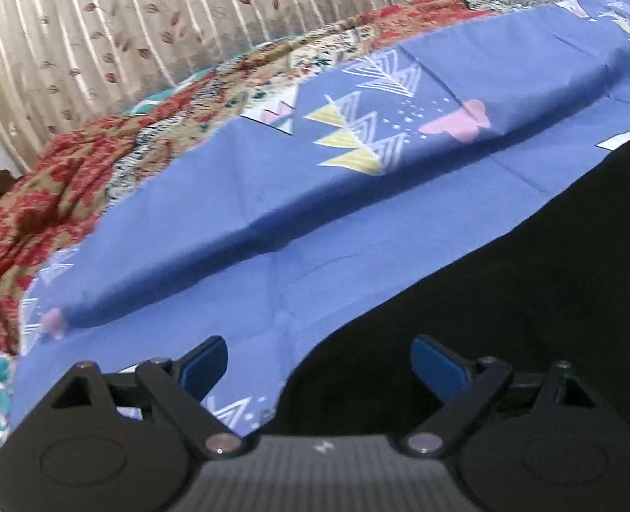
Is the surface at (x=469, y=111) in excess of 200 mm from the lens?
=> yes
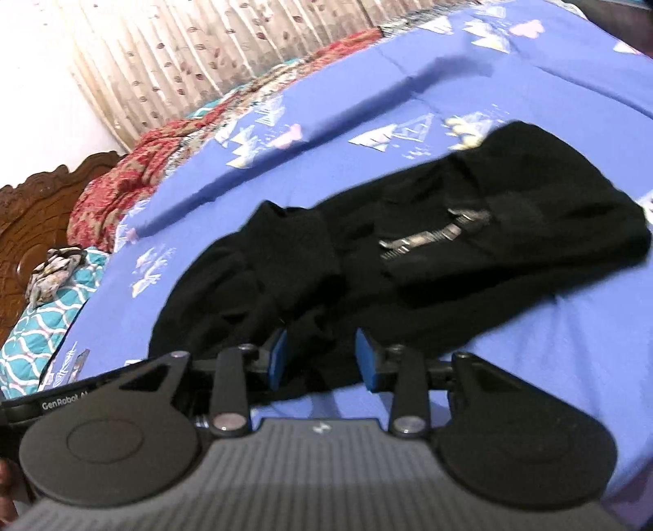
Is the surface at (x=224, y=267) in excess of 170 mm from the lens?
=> yes
